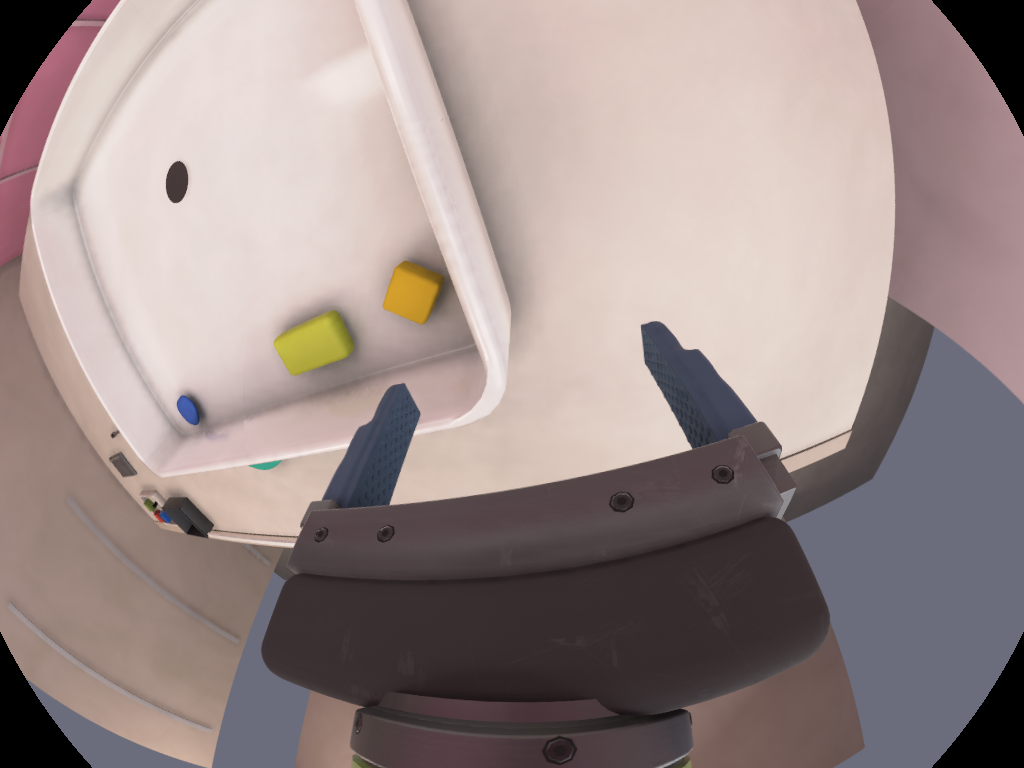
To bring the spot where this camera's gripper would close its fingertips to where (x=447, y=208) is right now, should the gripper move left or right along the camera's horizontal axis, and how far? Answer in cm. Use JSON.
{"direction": "left", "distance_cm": 4.2}

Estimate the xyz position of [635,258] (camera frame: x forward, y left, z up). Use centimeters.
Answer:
(31.2, -12.3, 12.5)

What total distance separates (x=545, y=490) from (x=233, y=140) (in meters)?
0.44

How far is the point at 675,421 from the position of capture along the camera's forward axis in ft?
1.39

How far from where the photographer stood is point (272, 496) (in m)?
0.56

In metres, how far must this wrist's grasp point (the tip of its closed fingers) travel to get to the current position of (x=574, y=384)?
0.25

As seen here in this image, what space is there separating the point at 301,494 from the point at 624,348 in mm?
612

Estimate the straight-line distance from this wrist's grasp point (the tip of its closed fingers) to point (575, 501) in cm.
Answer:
9.6

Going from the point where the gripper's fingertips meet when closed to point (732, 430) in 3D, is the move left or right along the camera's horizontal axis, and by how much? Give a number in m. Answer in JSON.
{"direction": "right", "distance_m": 0.053}

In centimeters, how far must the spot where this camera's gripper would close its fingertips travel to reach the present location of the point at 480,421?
28.4

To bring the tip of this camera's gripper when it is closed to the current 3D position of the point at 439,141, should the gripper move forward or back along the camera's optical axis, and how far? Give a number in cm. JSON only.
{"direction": "forward", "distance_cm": 3.0}

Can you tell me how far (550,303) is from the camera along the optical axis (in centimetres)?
34.2

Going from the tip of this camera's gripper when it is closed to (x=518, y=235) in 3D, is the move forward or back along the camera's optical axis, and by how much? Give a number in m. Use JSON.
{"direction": "forward", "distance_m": 0.150}

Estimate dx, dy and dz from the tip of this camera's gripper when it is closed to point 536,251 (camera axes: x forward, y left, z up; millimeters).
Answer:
(159, -19, 122)

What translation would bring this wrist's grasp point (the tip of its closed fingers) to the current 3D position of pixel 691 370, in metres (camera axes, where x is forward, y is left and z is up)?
(-0.052, -0.054, -0.001)

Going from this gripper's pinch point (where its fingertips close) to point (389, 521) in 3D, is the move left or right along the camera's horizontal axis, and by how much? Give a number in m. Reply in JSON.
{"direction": "left", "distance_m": 0.033}

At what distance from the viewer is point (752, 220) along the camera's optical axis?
275mm

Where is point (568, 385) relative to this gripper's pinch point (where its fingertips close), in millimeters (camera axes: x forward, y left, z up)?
(242, -61, -7)

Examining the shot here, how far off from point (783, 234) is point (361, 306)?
0.48m

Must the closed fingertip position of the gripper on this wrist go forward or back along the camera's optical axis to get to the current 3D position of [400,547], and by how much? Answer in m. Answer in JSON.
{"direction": "back", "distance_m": 0.091}
